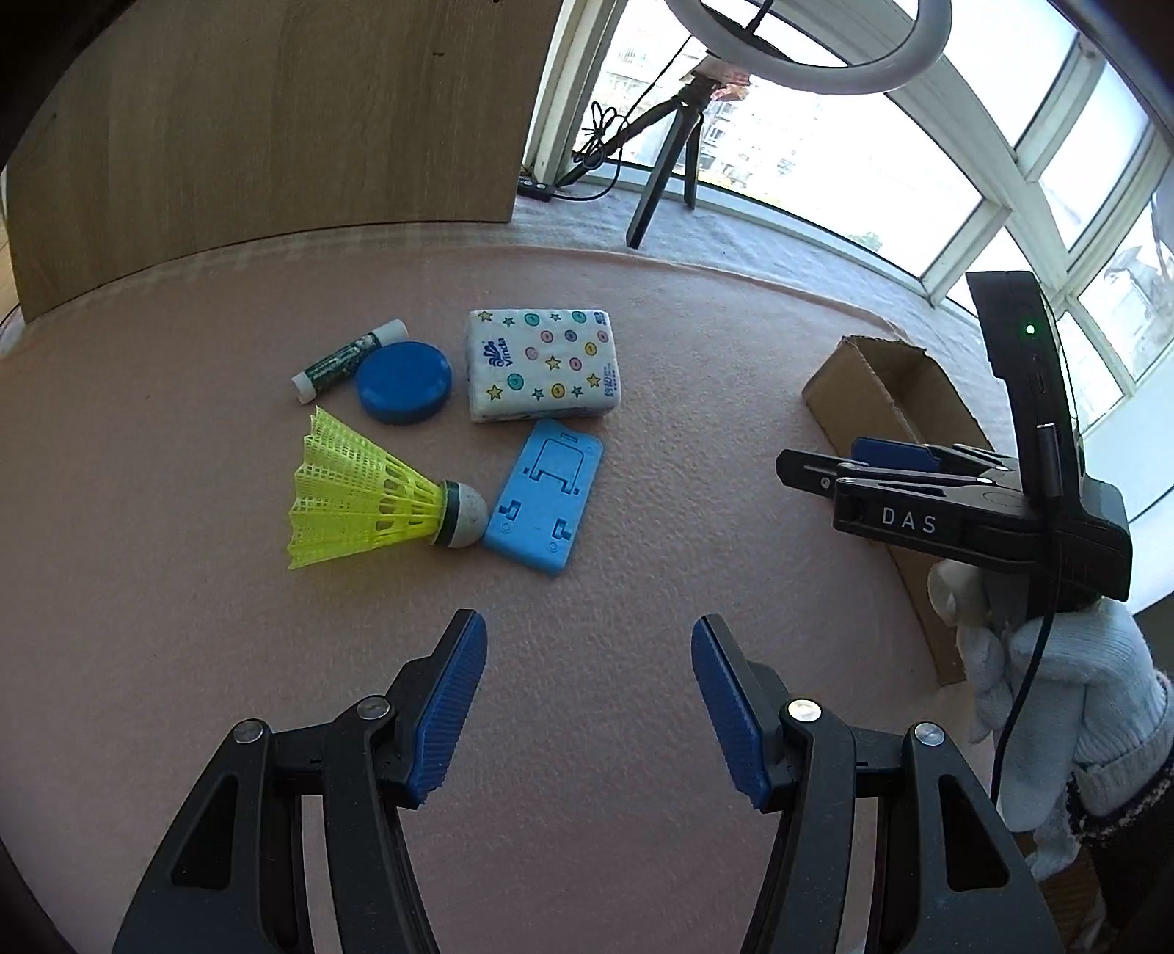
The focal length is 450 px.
If a detector's box slid from the yellow shuttlecock onto the tissue pack by mistake, did it slide right or left? Format: JSON
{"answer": "right"}

Turning the photo upside down by spinning it 180 degrees, on which side would the blue round lid appear, left or right? Format: JSON
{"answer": "right"}

From which side should air be blown at the blue round lid to move it away from the photo's middle, right or left? Format: JSON
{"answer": "right"}

Suppose you list the objects from nearest to farthest relative to the camera. Is the yellow shuttlecock listed earlier than the tissue pack? Format: JSON
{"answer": "yes"}

From the camera's view, which side of the tissue pack should I push, right or left, to slide it away from the yellow shuttlecock? Format: JSON
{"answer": "left"}

